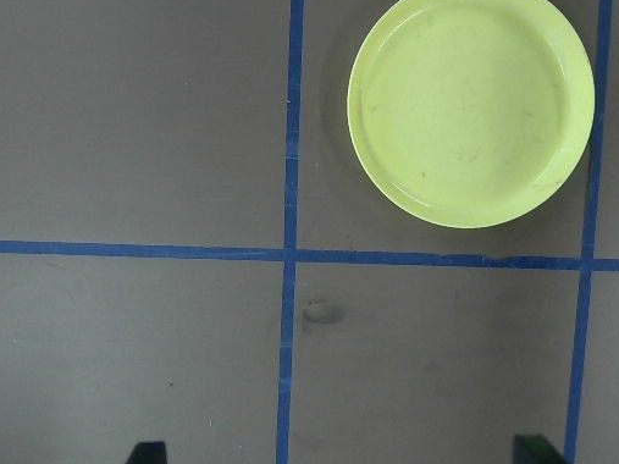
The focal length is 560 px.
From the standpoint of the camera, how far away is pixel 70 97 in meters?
0.43

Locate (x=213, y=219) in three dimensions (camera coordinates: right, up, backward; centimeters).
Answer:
(-7.6, 1.0, -44.4)

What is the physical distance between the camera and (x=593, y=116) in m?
0.43

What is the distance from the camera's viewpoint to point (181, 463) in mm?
462

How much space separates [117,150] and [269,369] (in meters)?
0.21

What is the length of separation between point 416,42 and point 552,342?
26.2 cm

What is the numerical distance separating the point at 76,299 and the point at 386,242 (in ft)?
0.83

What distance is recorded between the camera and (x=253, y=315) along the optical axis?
452 millimetres

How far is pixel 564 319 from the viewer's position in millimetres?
459

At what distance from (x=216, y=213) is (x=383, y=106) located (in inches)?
6.03

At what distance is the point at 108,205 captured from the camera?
0.44m

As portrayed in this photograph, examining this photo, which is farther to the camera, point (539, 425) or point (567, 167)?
point (539, 425)

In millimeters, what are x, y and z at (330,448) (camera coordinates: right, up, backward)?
(17, -179, -464)

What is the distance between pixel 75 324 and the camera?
0.45 meters

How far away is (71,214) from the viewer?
1.445ft

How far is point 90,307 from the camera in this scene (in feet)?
1.47

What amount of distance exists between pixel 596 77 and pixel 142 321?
0.40m

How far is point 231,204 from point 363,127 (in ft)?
0.39

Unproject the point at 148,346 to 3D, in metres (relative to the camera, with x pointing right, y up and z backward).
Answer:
(-0.130, -0.092, -0.452)

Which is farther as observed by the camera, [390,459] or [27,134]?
[390,459]

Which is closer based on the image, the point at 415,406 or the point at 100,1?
the point at 100,1
